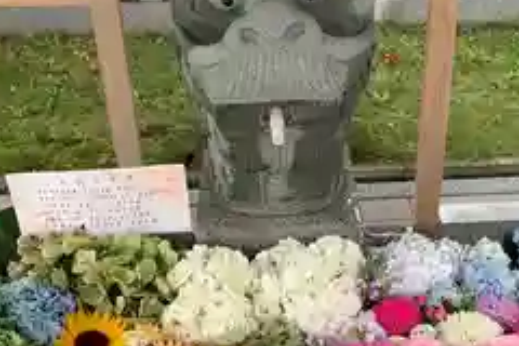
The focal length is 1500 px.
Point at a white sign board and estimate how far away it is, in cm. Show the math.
Position in the image: (102, 200)
Endpoints: (11, 200), (187, 200)
Size in pixels = 187 − 11 = 176 px
True size ≈ 26.9 cm
Distance from the camera = focal length × true size ÷ size in pixels = 1500 × 26.9 ÷ 176 = 229.3 cm
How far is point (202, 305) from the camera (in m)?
2.198
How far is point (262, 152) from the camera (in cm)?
228.3
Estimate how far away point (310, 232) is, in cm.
239.3
